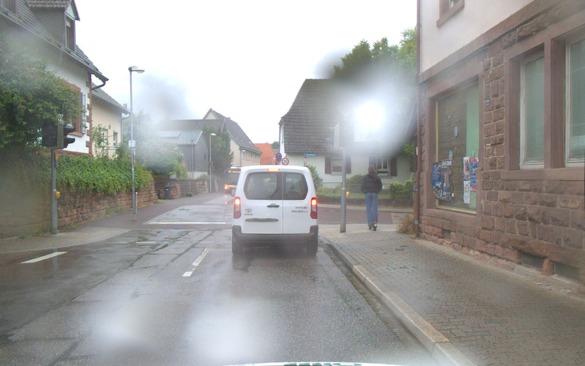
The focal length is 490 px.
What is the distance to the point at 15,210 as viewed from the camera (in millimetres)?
12679

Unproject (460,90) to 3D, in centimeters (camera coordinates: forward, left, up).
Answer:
(1002, -332, 173)

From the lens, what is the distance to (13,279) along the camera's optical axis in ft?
41.4

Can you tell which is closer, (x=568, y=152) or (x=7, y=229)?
(x=568, y=152)

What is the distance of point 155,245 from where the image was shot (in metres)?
11.7

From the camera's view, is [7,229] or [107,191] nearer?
[7,229]

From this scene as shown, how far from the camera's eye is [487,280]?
22.3ft

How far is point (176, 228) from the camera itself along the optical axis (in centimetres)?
1618

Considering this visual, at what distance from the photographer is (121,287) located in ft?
22.9

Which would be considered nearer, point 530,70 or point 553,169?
point 553,169

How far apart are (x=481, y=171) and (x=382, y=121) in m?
23.2

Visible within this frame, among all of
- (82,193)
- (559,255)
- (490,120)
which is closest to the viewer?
(559,255)

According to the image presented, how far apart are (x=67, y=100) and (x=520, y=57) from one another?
10555mm

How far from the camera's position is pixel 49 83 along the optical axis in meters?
12.2

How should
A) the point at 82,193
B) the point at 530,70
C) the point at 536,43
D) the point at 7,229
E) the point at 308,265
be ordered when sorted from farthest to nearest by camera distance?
the point at 82,193, the point at 7,229, the point at 308,265, the point at 530,70, the point at 536,43

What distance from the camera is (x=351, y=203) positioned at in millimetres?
28408

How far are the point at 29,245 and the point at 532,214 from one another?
1082 centimetres

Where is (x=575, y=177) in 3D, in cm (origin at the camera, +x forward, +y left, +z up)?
(603, -340, 2)

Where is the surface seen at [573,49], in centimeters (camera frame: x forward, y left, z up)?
(645, -362, 163)

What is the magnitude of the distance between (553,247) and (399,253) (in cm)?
338

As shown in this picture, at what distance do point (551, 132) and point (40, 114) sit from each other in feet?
36.3

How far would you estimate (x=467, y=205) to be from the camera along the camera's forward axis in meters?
9.95

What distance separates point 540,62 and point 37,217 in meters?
12.7
